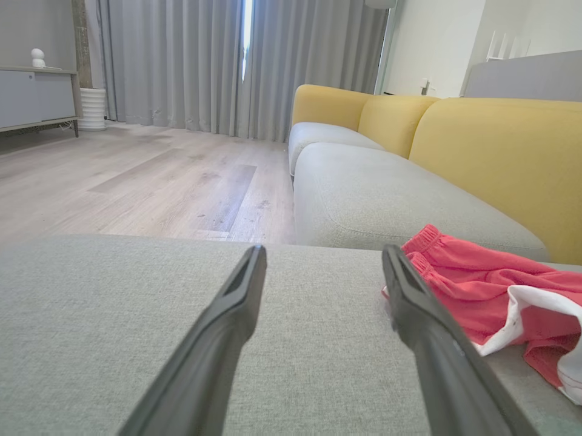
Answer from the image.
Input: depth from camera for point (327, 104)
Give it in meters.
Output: Around 2.649 meters
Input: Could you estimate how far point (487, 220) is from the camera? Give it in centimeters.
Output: Around 67.0 centimeters
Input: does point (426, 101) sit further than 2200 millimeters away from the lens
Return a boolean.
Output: False
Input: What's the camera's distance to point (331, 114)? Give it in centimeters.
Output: Around 266.3 centimeters
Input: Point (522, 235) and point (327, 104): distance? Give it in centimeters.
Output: Around 227.3 centimeters
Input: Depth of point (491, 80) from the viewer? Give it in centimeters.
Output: Around 142.7 centimeters
